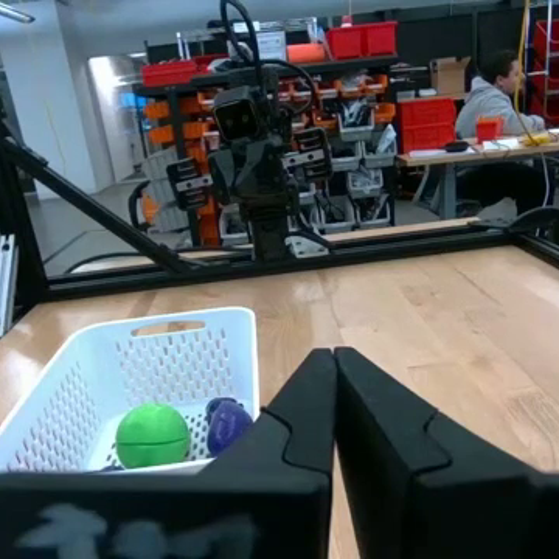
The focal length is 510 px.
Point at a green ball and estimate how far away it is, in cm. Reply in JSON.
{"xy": [152, 434], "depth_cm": 32.9}
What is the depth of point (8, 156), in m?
0.63
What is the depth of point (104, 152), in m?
4.36
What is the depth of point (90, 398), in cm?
38.4
